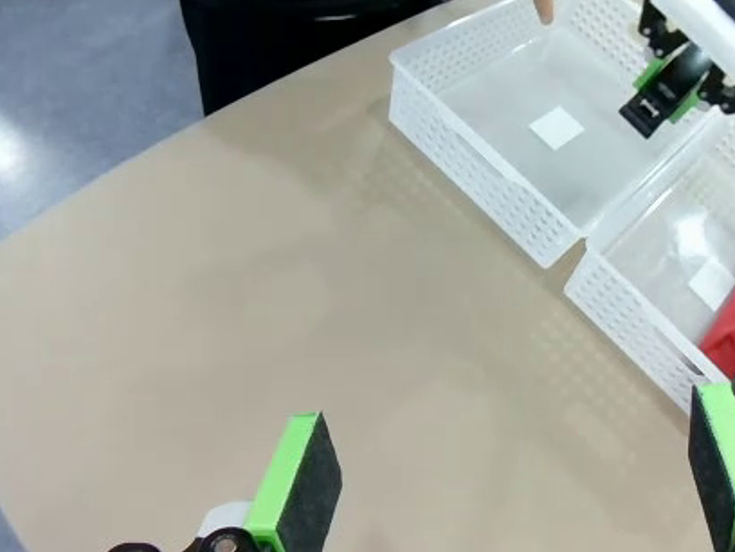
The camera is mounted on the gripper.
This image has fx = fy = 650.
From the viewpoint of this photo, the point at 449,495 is 42.3 centimeters away.
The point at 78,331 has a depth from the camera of 43.7 centimeters.
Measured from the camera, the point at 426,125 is 52.1 centimeters away.
